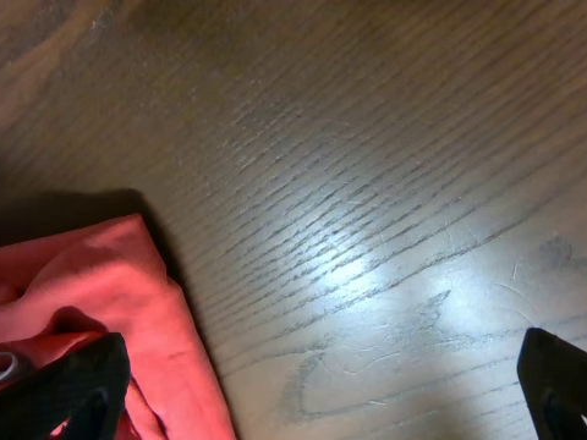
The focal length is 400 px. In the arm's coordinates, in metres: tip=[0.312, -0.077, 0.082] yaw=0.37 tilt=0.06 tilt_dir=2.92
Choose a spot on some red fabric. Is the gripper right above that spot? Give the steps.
Red fabric: at (32, 295)
Going straight down, the gripper lands at: (331, 215)
Gap right in the picture: about -0.138 m
Gap up in the picture: about -0.035 m
Picture right, in the arm's axes = (cos(yaw), sin(yaw)) = (cos(0.37), sin(0.37)) = (0.932, 0.362)
Picture up, in the arm's axes = (-sin(yaw), cos(yaw)) = (-0.362, 0.932)
Move = gap right * picture right + gap up * picture up = -0.138 * (0.932, 0.362) + (-0.035) * (-0.362, 0.932) = (-0.116, -0.083) m
Goal = tip + move = (0.312, -0.077) + (-0.116, -0.083) = (0.196, -0.160) m
Length of the move = sqrt((-0.116)^2 + (-0.083)^2) = 0.143 m
Lined up (within 0.02 m)? 0.143 >= 0.02, so no
